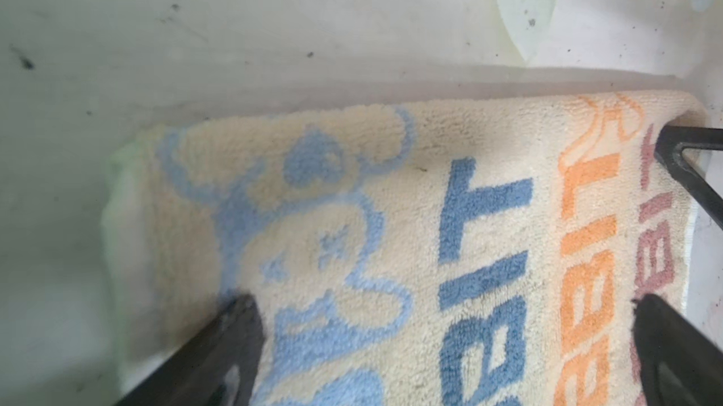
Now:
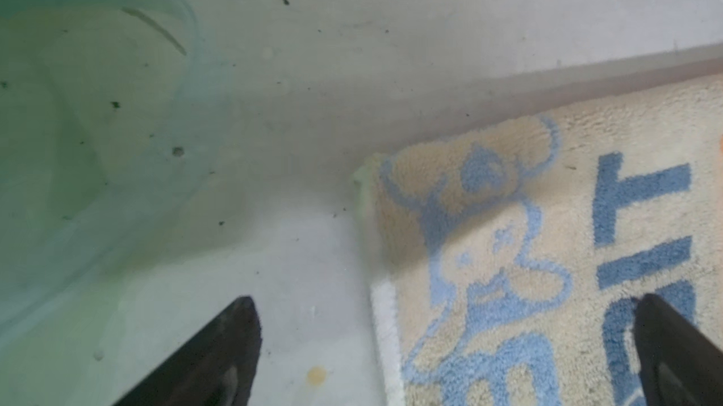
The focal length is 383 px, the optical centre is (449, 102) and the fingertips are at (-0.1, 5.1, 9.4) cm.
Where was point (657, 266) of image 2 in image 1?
[496, 283]
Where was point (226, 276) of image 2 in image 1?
out of view
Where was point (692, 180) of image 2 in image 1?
[532, 195]
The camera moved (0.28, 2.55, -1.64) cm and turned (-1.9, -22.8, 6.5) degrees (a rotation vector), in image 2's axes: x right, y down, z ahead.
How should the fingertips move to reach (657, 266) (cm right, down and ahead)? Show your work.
Same point in image 1: (496, 283)
Lens distortion: small
With the camera's turn undone = (496, 283) rotated by (1.9, 22.8, -6.5) degrees = (690, 277)
Shift in x = 690 - 657 = 33 px
Pixels from centre = 690 - 449 = 241 px
Depth = (focal length * move right - pixels from centre * move ahead) / shift = (383 * 0.28 - 241 * (-1.64)) / 33 = (107.24 - (-395.24)) / 33 = 502.48 / 33 = 15.2 cm
Right of the camera: about 8.3 cm
Down from the camera: about 6.1 cm
From the fingertips = (right, down, depth) - fingertips = (8.3, 6.1, 15.2) - (-0.1, 5.1, 9.4) = (8.4, 1.0, 5.8) cm
Between the fingers? no
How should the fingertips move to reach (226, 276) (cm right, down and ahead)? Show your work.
Same point in image 1: out of view, so can't triangulate
Depth by eye: about 11.5 cm
Right of the camera: about -6.7 cm
Down from the camera: about 4.9 cm
From the fingertips = (right, down, depth) - fingertips = (-6.7, 4.9, 11.5) - (-0.1, 5.1, 9.4) = (-6.6, -0.2, 2.1) cm
Between the fingers? no
